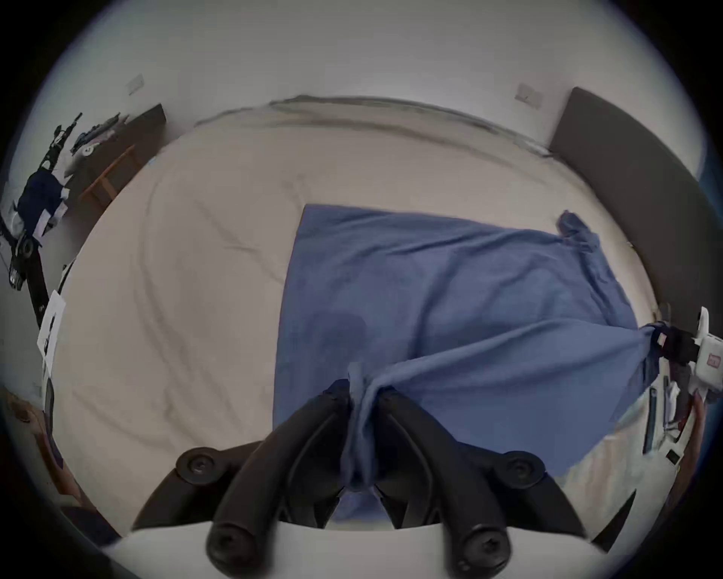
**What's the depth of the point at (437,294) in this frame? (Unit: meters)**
0.207

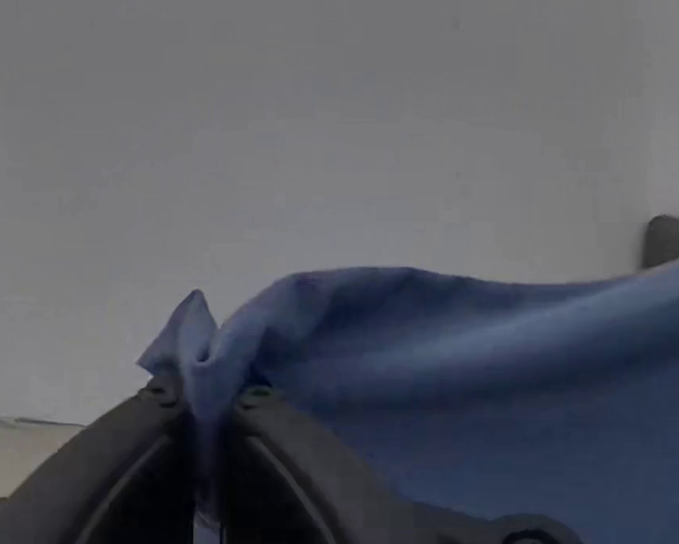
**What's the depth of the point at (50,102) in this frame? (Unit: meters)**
0.871

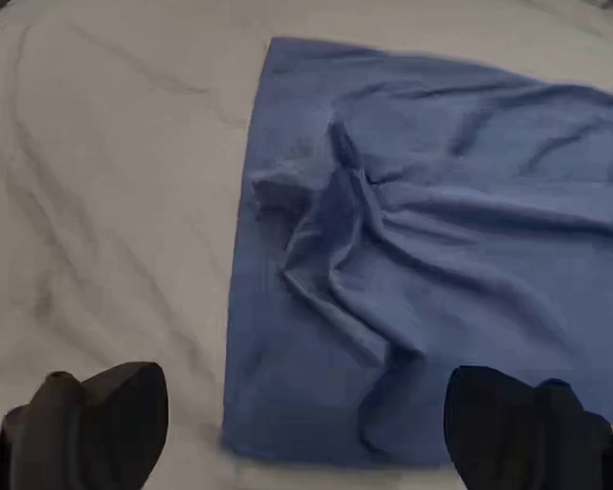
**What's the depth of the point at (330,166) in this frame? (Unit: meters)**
0.199

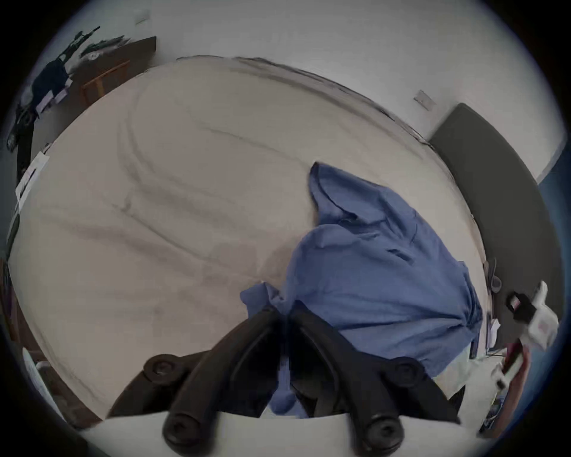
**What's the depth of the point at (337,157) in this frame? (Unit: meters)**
0.315

